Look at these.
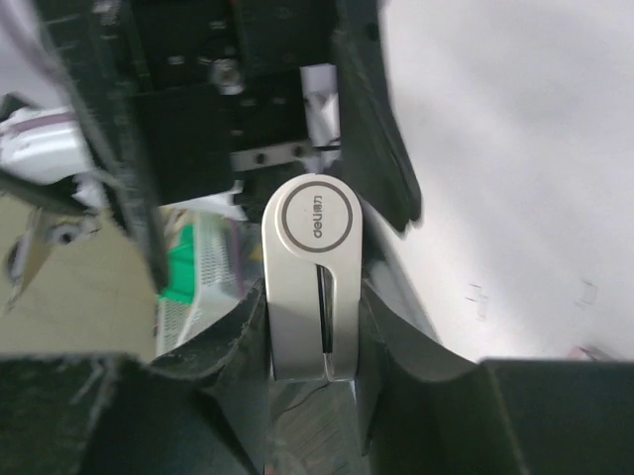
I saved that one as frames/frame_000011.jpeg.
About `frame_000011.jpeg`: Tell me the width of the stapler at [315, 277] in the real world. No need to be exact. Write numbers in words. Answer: twenty-nine millimetres
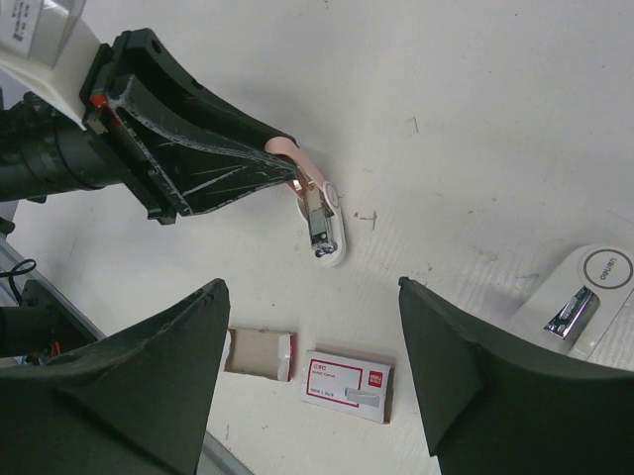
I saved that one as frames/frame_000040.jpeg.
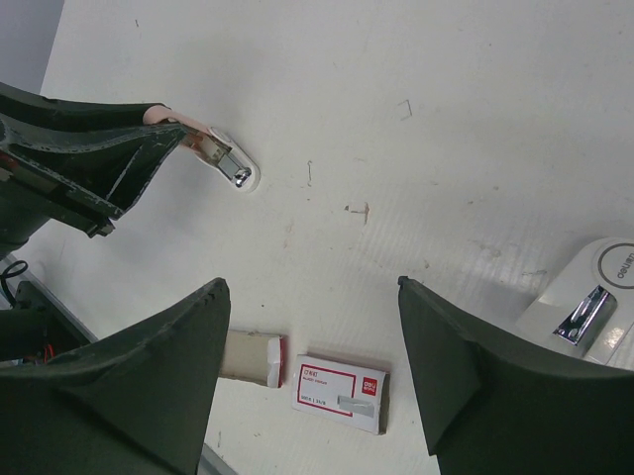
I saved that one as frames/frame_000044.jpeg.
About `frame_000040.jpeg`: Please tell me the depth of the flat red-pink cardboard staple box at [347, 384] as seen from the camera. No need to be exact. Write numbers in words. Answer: two hundred seventy-four millimetres
